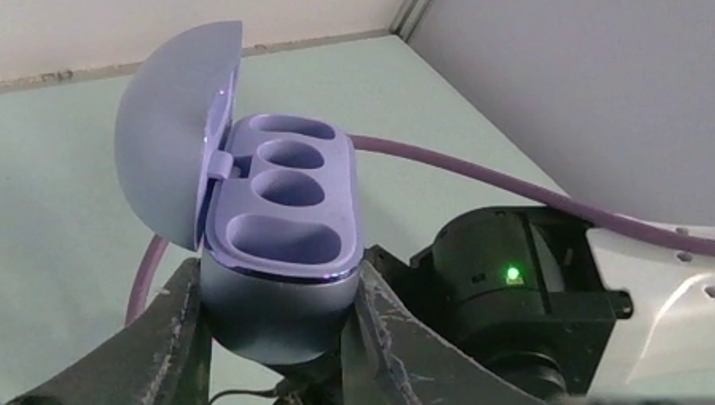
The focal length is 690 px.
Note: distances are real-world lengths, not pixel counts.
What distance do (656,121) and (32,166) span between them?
0.727m

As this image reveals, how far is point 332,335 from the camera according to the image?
0.119m

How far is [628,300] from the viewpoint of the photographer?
29.2 centimetres

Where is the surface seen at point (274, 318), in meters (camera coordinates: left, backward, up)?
(0.014, -0.114, -0.019)

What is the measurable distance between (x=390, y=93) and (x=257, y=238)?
807 millimetres

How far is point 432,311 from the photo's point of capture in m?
0.323

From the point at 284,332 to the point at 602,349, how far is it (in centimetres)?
22.4

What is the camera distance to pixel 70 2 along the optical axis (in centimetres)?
61.5

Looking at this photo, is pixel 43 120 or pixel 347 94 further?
pixel 347 94

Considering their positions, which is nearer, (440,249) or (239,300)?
(239,300)

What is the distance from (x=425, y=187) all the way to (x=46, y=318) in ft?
1.472

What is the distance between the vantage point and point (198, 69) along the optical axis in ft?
0.414

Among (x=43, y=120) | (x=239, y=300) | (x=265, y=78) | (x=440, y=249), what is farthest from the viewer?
(x=265, y=78)

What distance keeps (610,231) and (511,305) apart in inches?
2.65

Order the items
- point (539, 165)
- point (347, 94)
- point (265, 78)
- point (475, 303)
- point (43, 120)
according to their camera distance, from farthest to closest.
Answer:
point (539, 165)
point (347, 94)
point (265, 78)
point (43, 120)
point (475, 303)

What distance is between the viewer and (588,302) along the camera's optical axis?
0.947 ft

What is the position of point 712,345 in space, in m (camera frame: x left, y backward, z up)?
(-0.152, -0.311, -0.061)

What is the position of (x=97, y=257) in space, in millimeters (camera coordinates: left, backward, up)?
(208, -529, -44)

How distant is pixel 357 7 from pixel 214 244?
88.4cm

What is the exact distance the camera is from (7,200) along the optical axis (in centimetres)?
52.8

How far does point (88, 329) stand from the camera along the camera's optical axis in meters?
0.485

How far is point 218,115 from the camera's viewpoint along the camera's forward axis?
12.8cm

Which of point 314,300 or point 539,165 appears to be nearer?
point 314,300
